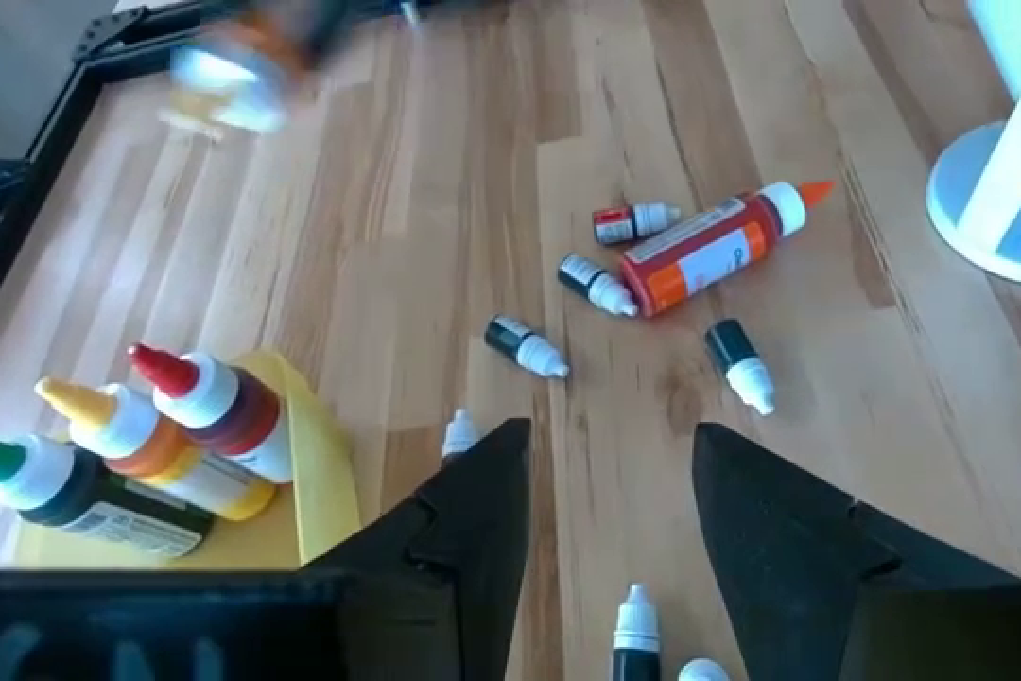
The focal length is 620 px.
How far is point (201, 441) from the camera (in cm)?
25.1
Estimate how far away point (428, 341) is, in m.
0.349
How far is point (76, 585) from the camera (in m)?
0.034
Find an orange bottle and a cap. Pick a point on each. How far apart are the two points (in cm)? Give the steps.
Orange bottle: pixel (137, 437), depth ≈ 24.4 cm
Cap: pixel (167, 369), depth ≈ 23.0 cm
Offset in the image plane ≈ 3.5 cm
Depth offset = 24.4 - 23.0 = 1.4 cm
Total distance = √(offset in the image plane² + depth offset²) = √(3.5² + 1.4²) = 3.8 cm
